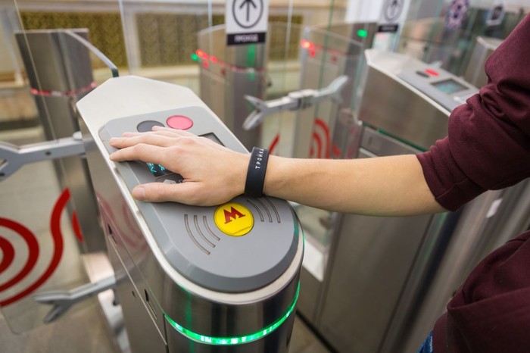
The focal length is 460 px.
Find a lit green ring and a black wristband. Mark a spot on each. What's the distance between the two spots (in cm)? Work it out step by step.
Lit green ring: at (239, 338), depth ≈ 58.7 cm
Black wristband: at (257, 172), depth ≈ 61.7 cm
Offset across the image ≈ 21.3 cm
Depth offset = 61.7 - 58.7 = 3.0 cm
Total distance = √(offset across the image² + depth offset²) = √(21.3² + 3.0²) = 21.5 cm
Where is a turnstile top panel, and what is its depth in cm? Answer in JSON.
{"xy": [182, 228], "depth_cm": 58.1}
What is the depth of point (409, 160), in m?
0.677
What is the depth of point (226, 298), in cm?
55.0
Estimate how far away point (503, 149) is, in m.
0.586
